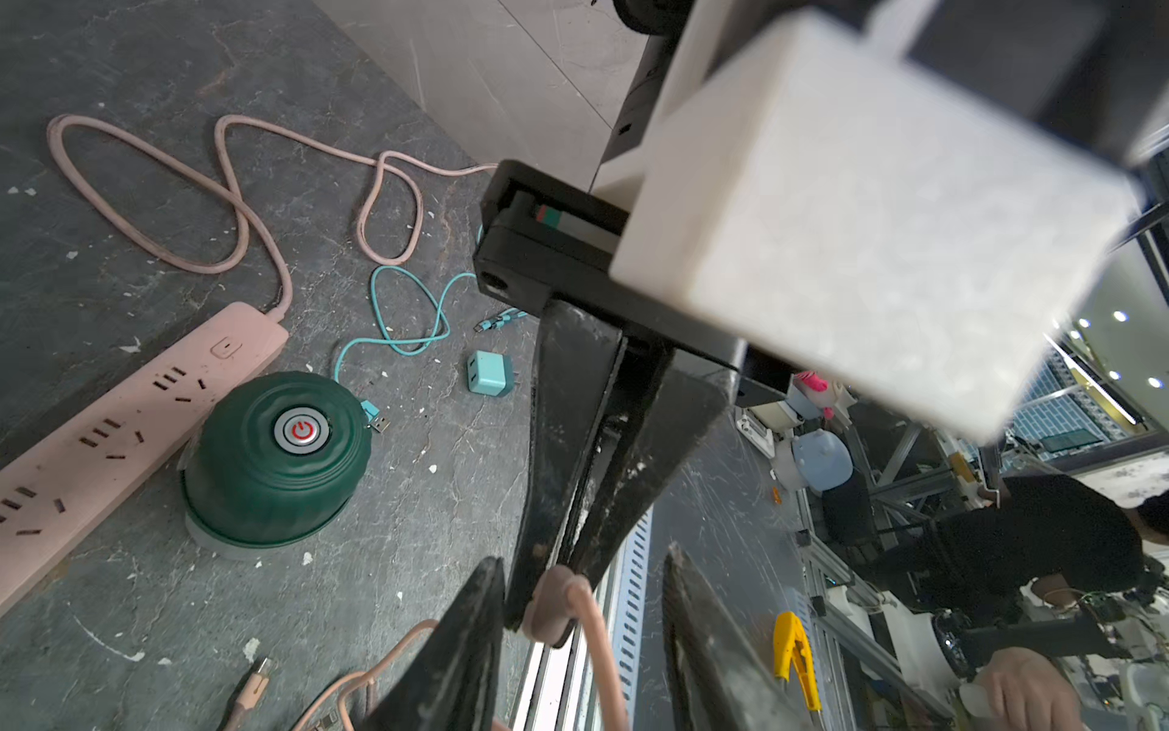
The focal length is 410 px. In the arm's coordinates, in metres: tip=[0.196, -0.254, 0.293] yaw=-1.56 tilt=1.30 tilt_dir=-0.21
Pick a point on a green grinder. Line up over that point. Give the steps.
Green grinder: at (277, 462)
Where the gripper would land: (580, 581)
Offset right in the image: about -0.070 m
Offset up in the image: about 0.076 m
Image right, in the arm's axes = (cos(yaw), sin(yaw)) = (cos(-1.56), sin(-1.56)) = (0.011, -1.000)
Image up, in the arm's axes = (-sin(yaw), cos(yaw)) = (1.000, 0.011)
Move = offset right * image right + offset up * image up = -0.070 * (0.011, -1.000) + 0.076 * (1.000, 0.011) = (0.075, 0.071) m
New position = tip + move = (0.196, -0.254) + (0.075, 0.071) = (0.271, -0.183) m
Distance to move = sqrt(0.075^2 + 0.071^2) = 0.103 m
Lined up before the move (within 0.02 m)? 0.103 >= 0.02, so no
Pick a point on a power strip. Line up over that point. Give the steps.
Power strip: at (126, 416)
Where the gripper would land: (580, 581)
Offset right in the image: about -0.153 m
Offset up in the image: about 0.111 m
Image right, in the arm's axes = (cos(yaw), sin(yaw)) = (cos(-1.56), sin(-1.56)) = (0.011, -1.000)
Image up, in the arm's axes = (-sin(yaw), cos(yaw)) = (1.000, 0.011)
Move = offset right * image right + offset up * image up = -0.153 * (0.011, -1.000) + 0.111 * (1.000, 0.011) = (0.109, 0.154) m
New position = tip + move = (0.196, -0.254) + (0.109, 0.154) = (0.305, -0.100) m
Distance to move = sqrt(0.109^2 + 0.154^2) = 0.189 m
Lined up before the move (within 0.02 m)? 0.189 >= 0.02, so no
